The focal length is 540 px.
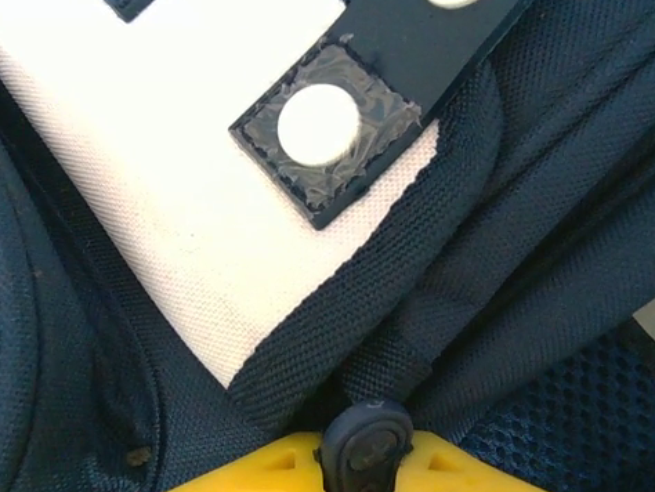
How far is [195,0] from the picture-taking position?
0.10m

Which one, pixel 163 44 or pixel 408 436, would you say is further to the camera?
pixel 163 44

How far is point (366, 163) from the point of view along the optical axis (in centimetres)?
8.2

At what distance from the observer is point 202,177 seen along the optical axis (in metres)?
0.09

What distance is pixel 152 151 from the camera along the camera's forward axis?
9.7cm

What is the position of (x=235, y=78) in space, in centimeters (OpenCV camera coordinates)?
(-1.5, -2.8, 9.3)

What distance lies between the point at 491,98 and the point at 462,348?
4.0 centimetres

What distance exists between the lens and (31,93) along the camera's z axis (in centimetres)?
10.7

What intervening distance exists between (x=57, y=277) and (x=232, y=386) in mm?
36

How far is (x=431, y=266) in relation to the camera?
8.1cm

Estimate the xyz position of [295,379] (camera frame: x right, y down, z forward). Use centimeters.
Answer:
(-0.5, 2.0, 8.2)

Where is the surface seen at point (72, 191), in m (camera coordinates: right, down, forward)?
(-0.049, -0.010, 0.107)

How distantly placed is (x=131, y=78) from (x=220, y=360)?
52mm

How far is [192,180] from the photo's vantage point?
9.4 centimetres

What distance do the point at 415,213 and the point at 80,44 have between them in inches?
2.78

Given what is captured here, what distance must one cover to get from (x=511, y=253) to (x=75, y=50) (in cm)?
8.6

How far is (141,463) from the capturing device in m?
0.09

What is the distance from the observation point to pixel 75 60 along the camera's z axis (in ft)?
0.34

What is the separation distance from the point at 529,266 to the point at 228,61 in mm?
60
